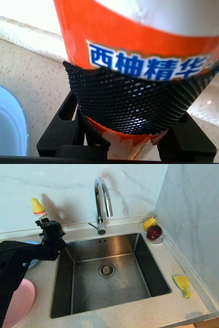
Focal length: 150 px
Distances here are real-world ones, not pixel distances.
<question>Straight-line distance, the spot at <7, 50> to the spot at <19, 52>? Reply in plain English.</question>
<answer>distance from the spot at <7, 50> to the spot at <19, 52> is roughly 2.4 centimeters</answer>
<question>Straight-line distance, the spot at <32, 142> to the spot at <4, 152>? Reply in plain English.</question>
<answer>distance from the spot at <32, 142> to the spot at <4, 152> is roughly 2.8 centimeters</answer>
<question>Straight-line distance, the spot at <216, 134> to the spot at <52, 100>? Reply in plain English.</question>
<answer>distance from the spot at <216, 134> to the spot at <52, 100> is roughly 19.2 centimeters</answer>
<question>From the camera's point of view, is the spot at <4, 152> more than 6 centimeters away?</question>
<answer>Yes.</answer>
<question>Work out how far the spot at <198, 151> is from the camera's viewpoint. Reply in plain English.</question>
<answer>In this image, the depth of the spot at <198, 151> is roughly 7.3 centimeters.</answer>
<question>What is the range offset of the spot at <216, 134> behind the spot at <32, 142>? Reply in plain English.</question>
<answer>Measured from the camera, the spot at <216, 134> sits behind the spot at <32, 142> by 2.2 centimeters.</answer>
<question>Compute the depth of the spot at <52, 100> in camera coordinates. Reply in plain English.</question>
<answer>The spot at <52, 100> appears at a camera distance of 18.0 centimeters.</answer>
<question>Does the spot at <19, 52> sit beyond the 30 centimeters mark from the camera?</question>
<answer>No.</answer>
